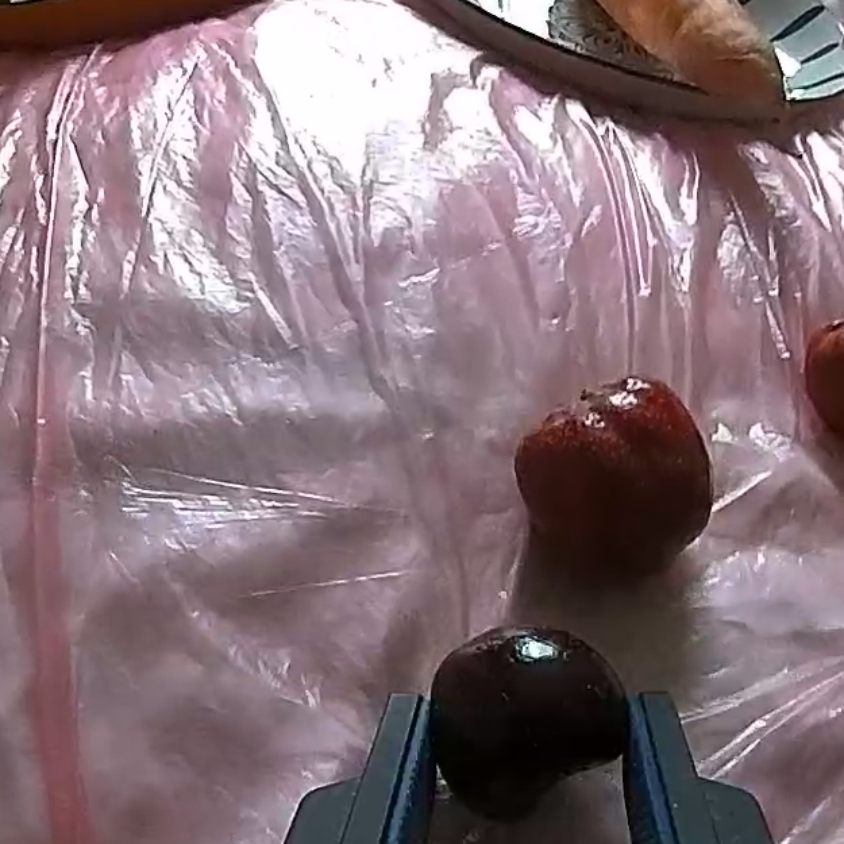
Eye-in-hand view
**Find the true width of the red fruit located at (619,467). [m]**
0.033 metres

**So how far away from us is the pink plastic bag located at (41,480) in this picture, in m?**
0.126 metres

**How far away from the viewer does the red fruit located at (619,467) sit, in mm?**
137 millimetres

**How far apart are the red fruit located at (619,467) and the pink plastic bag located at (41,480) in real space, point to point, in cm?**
10.0 centimetres

